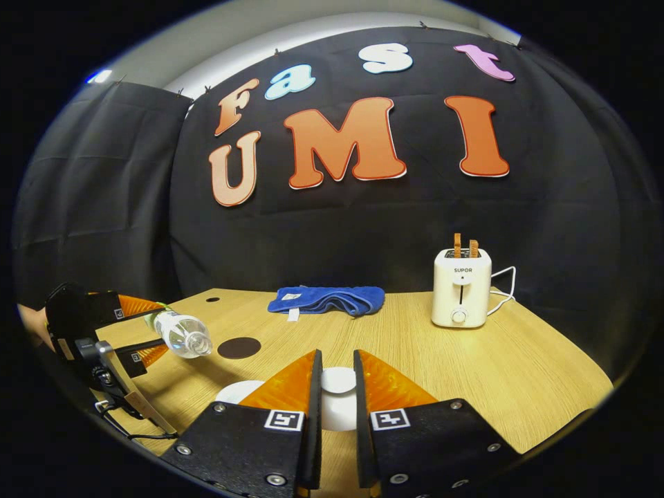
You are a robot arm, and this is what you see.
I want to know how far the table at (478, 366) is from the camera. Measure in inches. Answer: ~8.6 inches
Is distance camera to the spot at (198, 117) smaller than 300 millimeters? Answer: No
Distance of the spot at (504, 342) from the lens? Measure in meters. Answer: ~0.252 meters
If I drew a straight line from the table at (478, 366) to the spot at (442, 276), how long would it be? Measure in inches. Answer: ~7.8 inches
